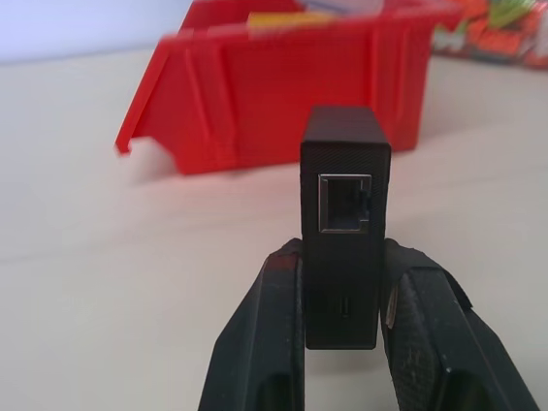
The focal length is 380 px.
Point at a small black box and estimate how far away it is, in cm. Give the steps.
Location: (345, 230)
Edges: (302, 227), (384, 227)
Size in the image = 384 - 302 = 82 px
True size ≈ 1.8 cm
Depth = focal length · true size / size in the image = 380 · 1.8 / 82 = 8.3 cm
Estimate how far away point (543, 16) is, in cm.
29.4
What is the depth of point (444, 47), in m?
0.36
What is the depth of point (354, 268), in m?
0.09
